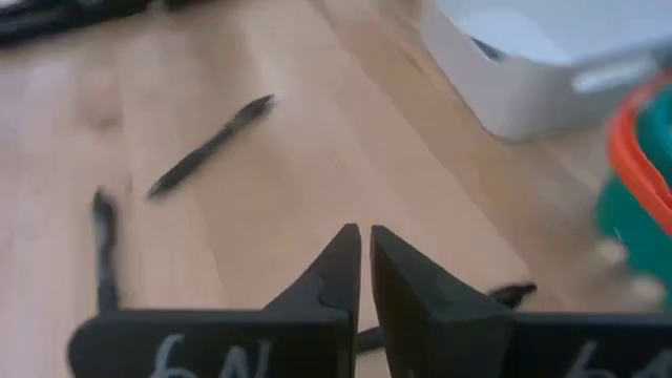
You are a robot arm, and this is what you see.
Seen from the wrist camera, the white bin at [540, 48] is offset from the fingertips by 0.19 metres right.
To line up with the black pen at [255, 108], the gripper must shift left.
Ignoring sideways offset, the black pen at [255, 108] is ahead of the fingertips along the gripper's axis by 0.22 metres.
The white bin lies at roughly 0.33 metres from the camera.
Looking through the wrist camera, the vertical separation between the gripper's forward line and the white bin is 0.07 metres up.
